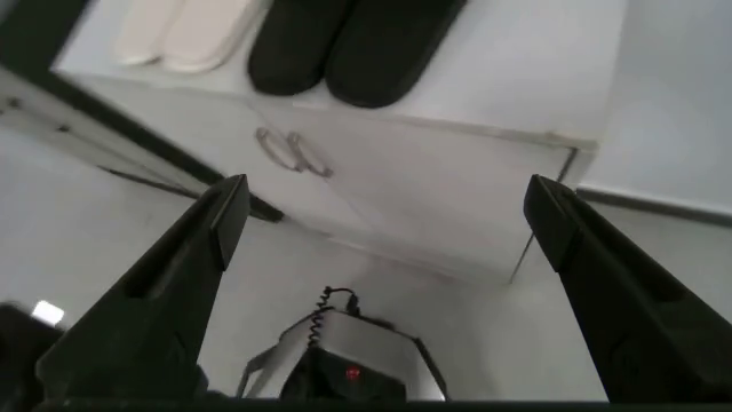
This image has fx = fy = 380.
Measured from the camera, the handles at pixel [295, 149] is 19 in away.
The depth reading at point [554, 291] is 32 in.
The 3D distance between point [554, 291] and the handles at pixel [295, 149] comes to 25 in.
